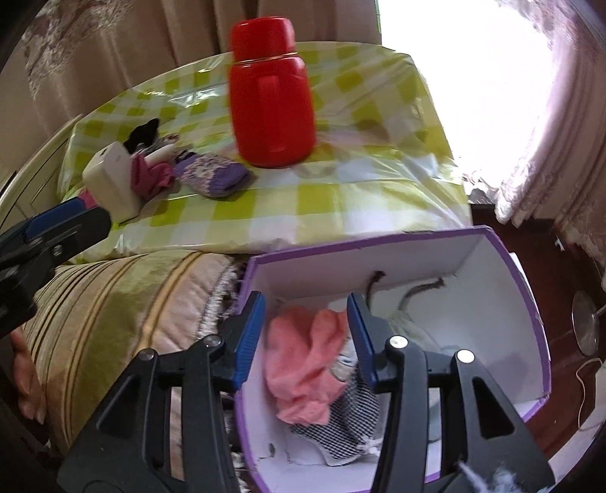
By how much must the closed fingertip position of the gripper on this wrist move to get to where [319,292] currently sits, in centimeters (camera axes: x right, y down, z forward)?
(1.6, 3.7, 17.8)

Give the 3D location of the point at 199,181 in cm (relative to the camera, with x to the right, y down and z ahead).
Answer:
(-15.2, -8.1, 30.3)

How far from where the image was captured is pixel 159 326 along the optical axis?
5.66 inches

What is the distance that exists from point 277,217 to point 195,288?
130mm

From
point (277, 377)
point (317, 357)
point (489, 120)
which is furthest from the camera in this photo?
point (489, 120)

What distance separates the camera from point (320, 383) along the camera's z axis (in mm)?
191

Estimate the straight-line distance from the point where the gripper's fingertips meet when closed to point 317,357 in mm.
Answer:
127

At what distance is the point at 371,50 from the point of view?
0.443 metres

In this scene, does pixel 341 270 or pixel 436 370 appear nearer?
pixel 436 370

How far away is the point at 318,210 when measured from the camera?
11.23 inches

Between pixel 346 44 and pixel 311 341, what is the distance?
735 millimetres

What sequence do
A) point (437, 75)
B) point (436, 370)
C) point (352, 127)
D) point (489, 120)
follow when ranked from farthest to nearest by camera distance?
point (489, 120) → point (437, 75) → point (352, 127) → point (436, 370)

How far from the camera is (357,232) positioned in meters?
0.260

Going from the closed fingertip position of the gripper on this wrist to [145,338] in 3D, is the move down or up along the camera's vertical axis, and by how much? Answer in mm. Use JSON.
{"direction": "down", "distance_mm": 38}

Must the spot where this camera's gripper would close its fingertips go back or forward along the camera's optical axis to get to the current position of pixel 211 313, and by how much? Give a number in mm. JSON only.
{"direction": "forward", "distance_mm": 59}

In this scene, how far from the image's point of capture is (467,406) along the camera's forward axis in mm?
43

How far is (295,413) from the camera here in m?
0.180

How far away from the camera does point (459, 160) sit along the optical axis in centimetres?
93.4

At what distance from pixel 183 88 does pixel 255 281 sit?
702 mm

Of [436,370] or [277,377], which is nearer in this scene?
[436,370]

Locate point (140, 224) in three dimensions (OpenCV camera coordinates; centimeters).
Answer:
(-25.7, -2.0, 29.7)

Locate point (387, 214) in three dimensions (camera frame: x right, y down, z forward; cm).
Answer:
(9.9, -2.8, 27.2)

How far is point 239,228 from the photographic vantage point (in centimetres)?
27.7

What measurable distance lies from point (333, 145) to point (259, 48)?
0.207 metres

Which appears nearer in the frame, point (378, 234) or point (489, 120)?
point (378, 234)

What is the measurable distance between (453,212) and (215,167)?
0.333 m

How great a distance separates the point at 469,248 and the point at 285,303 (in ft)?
0.876
